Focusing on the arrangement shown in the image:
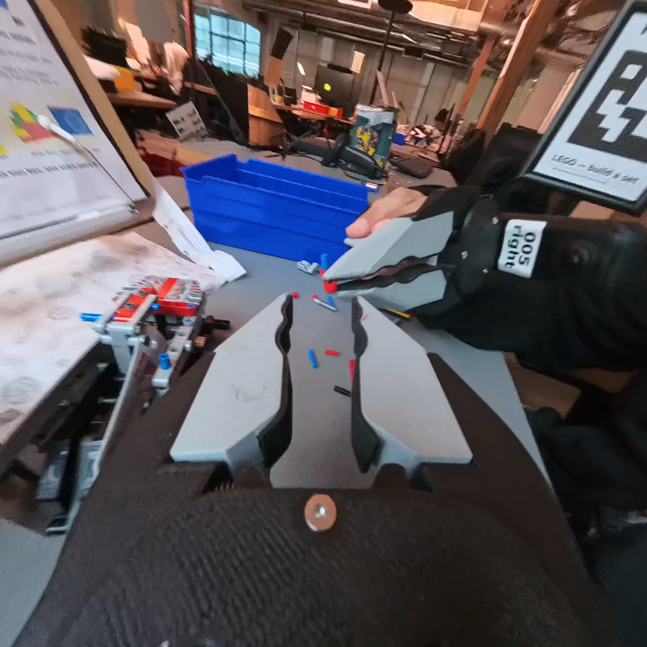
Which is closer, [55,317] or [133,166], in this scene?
[55,317]

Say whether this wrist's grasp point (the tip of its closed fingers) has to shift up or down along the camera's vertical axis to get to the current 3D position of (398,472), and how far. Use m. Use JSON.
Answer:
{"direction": "down", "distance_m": 0.047}

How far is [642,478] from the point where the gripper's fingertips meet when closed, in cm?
32.5

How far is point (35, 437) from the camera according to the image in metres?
0.123

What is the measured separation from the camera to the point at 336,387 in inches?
10.17

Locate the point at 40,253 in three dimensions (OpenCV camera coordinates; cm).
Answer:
(-24.8, -6.1, 23.8)

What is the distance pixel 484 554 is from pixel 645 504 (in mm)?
302

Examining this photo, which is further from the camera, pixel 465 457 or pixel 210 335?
pixel 210 335

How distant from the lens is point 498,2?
180.25 inches

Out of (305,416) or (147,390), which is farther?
(305,416)

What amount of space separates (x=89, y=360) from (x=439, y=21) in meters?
7.606

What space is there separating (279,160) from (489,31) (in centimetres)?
703.6

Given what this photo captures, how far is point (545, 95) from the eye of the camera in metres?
4.575

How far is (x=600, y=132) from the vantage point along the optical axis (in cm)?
55.4

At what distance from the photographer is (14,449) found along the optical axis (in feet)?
0.377

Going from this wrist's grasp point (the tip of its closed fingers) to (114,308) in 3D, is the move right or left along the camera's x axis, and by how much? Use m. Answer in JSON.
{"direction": "left", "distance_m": 0.122}

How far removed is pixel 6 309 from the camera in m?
0.228

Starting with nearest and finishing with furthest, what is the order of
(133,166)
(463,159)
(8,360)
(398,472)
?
(398,472) → (8,360) → (133,166) → (463,159)

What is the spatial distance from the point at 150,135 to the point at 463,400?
4.341m

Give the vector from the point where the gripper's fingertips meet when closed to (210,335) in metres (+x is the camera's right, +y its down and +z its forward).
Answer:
(-0.118, 0.028, 0.131)

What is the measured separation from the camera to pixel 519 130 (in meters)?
1.149

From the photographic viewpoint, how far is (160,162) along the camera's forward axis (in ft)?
7.095

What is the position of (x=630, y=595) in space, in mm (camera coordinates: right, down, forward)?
(212, 187, 187)

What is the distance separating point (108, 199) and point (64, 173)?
0.038 metres

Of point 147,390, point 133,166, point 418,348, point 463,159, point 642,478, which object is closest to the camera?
point 418,348

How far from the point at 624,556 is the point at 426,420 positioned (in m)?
0.274

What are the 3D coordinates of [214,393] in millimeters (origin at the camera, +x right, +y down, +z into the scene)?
(-32, 20, 79)
